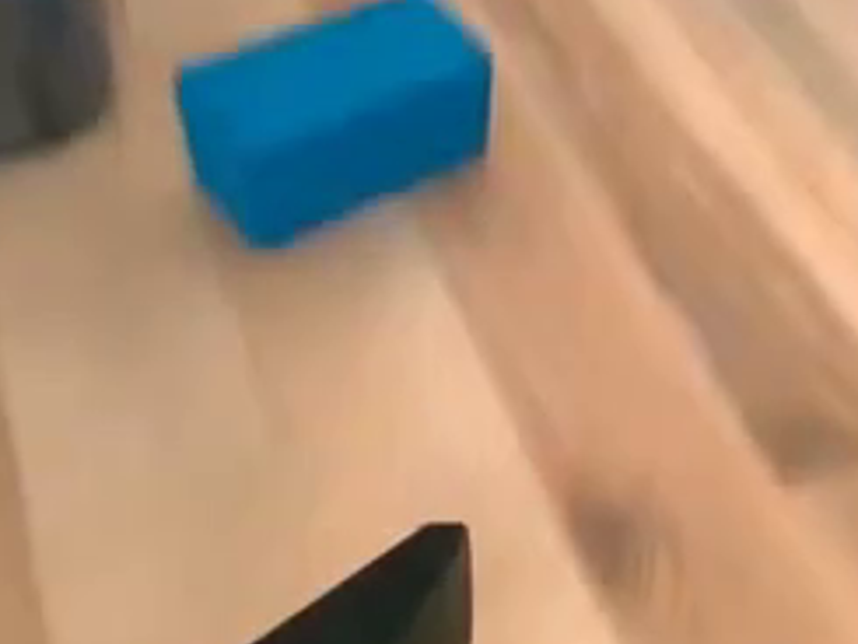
**Let me know the length of the blue block.**
About 6.6 cm

**How wide is the blue block, for grasping purposes?**
About 3.8 cm

